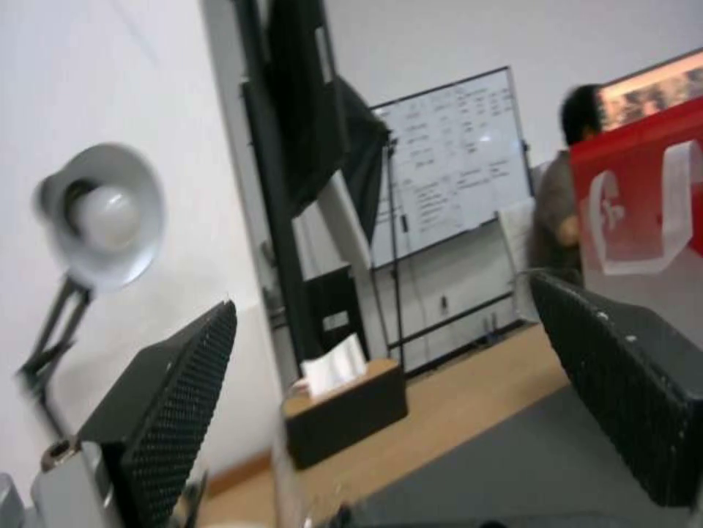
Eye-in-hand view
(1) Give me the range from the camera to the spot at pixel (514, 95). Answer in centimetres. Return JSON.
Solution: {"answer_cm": 284.6}
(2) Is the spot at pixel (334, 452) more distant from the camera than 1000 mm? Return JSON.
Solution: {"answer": false}
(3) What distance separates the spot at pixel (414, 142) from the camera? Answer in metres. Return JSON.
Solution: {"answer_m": 2.651}
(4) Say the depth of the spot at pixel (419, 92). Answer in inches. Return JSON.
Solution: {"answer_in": 105.2}
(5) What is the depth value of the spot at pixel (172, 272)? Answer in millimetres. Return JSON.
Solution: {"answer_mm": 656}
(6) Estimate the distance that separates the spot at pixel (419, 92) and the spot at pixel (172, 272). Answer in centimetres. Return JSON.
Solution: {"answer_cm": 240.1}
